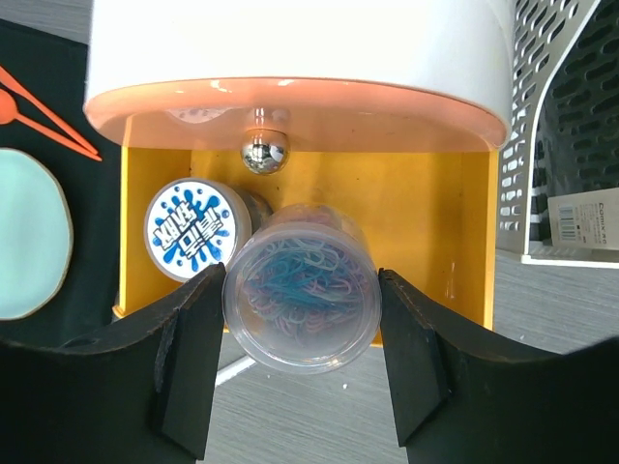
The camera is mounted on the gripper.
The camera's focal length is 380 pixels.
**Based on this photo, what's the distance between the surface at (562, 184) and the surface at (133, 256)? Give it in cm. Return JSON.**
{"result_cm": 32.4}

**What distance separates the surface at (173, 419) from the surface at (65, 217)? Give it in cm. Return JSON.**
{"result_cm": 40.7}

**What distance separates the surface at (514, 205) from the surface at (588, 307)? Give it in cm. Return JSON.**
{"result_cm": 13.1}

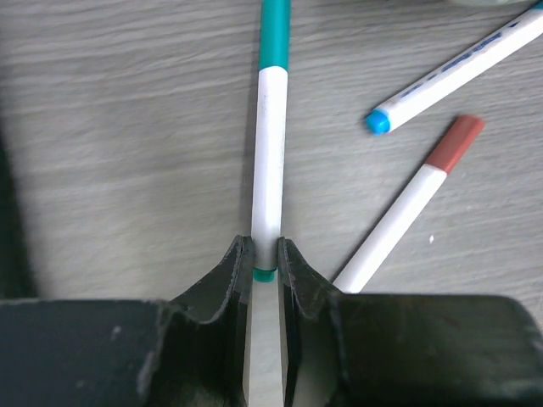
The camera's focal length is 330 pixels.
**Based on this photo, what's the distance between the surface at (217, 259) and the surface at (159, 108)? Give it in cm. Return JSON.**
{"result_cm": 7.5}

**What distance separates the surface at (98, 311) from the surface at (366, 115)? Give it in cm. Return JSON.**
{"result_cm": 14.9}

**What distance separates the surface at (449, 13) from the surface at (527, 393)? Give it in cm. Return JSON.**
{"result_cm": 17.5}

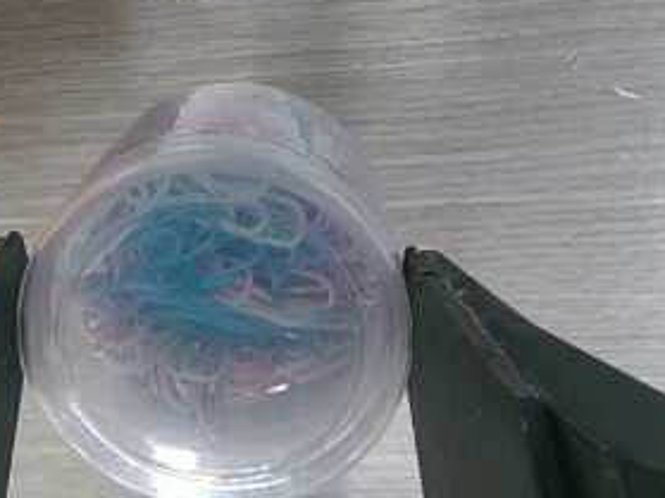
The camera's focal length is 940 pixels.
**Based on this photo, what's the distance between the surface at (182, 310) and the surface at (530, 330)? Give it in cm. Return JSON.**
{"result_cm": 5.6}

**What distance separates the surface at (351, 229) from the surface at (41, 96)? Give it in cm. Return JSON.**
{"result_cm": 21.2}

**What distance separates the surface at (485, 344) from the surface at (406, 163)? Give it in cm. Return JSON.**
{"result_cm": 20.1}

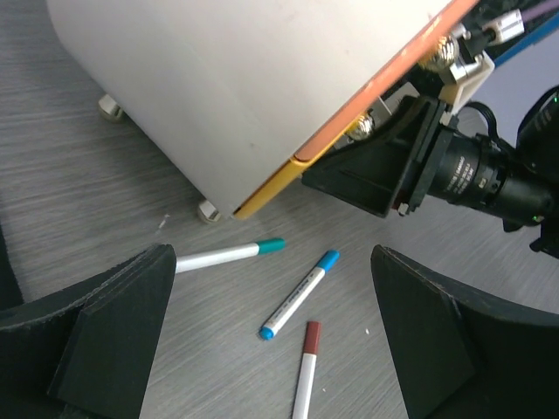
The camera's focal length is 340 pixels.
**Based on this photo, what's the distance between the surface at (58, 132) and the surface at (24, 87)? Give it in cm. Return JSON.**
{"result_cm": 4.5}

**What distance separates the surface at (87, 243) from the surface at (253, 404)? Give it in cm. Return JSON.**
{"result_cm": 18.8}

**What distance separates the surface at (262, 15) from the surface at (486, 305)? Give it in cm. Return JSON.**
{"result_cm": 13.6}

